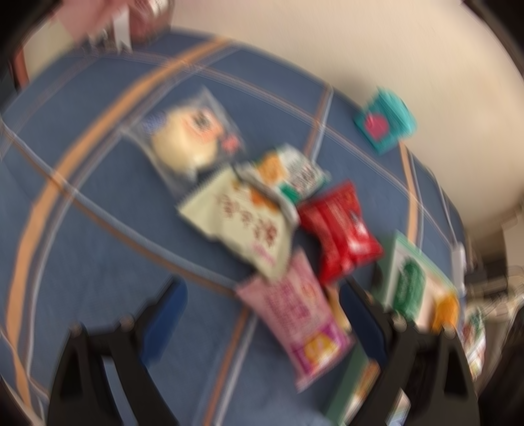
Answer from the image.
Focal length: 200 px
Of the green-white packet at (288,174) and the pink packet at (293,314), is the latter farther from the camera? no
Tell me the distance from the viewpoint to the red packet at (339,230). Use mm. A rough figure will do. 154
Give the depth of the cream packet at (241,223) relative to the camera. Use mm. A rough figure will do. 148
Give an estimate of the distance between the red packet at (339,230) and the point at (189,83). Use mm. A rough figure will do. 242
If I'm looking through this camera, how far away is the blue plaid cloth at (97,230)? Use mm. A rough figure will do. 125
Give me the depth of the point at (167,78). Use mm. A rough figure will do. 189
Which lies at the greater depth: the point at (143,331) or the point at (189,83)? point at (189,83)
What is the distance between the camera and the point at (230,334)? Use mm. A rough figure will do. 141
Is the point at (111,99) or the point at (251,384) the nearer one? point at (251,384)
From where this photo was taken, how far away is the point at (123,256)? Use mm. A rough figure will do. 129
